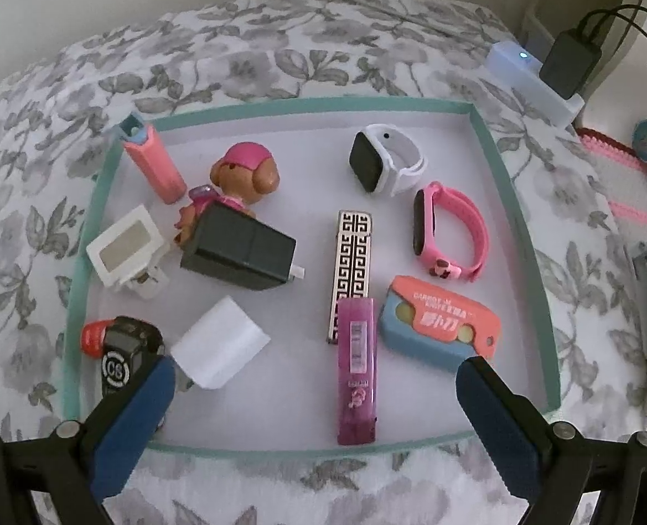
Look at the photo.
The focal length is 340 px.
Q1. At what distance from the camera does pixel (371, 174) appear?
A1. 22 cm

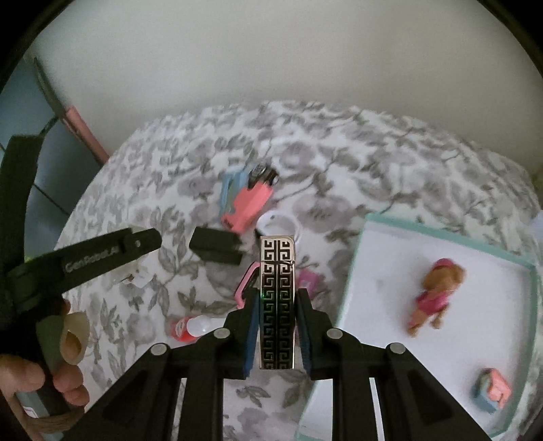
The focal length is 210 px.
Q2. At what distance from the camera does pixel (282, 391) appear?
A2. 17 cm

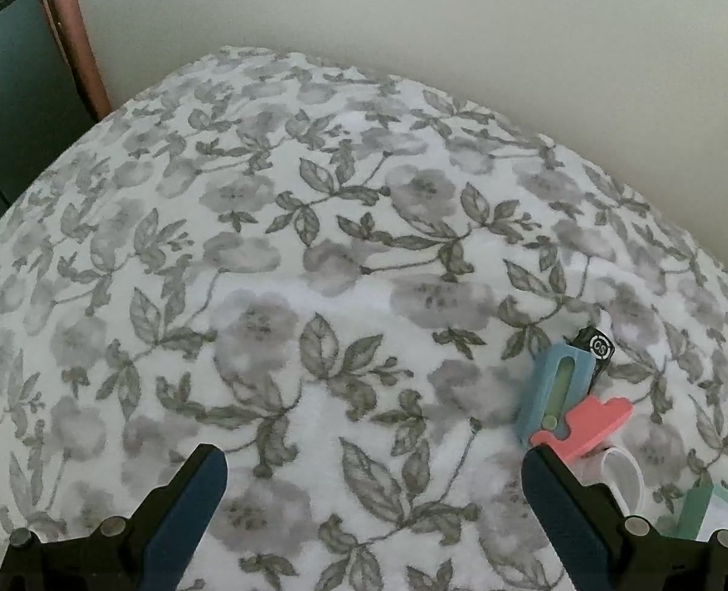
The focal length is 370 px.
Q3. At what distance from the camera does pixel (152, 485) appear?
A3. 20 cm

